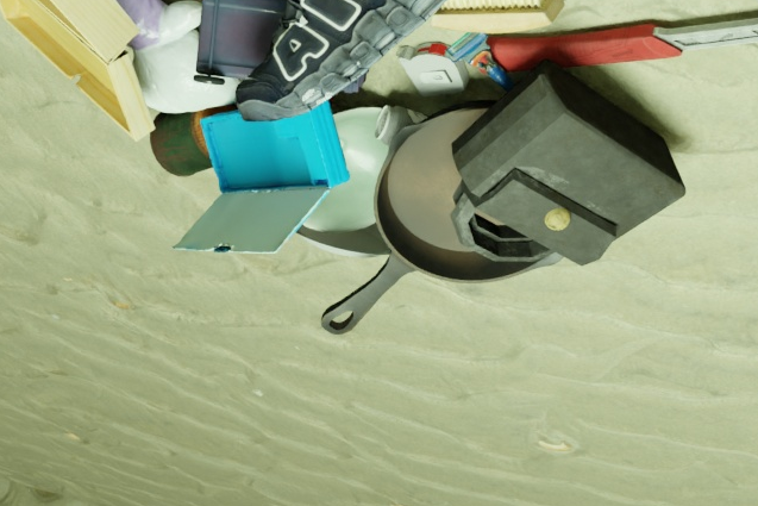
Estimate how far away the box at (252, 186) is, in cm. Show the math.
Endpoints: (176, 248), (328, 102)
Physical size ≈ 21.8 cm
Apparent size = √((328 − 176)² + (248 − 102)²) = 211 px
Focal length ≈ 1090 px
Depth = focal length × physical size / apparent size = 1090 × 21.8 / 211 = 112.6 cm
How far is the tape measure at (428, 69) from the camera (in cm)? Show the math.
Endpoints: (403, 69), (466, 70)
Physical size ≈ 6.4 cm
Apparent size = √((466 − 403)² + (70 − 69)²) = 63 px
Depth = focal length × physical size / apparent size = 1090 × 6.4 / 63 = 110.7 cm
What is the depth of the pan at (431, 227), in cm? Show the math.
Endpoints: (324, 329), (551, 251)
Physical size ≈ 25.9 cm
Apparent size = √((551 − 324)² + (329 − 251)²) = 240 px
Depth = focal length × physical size / apparent size = 1090 × 25.9 / 240 = 117.6 cm
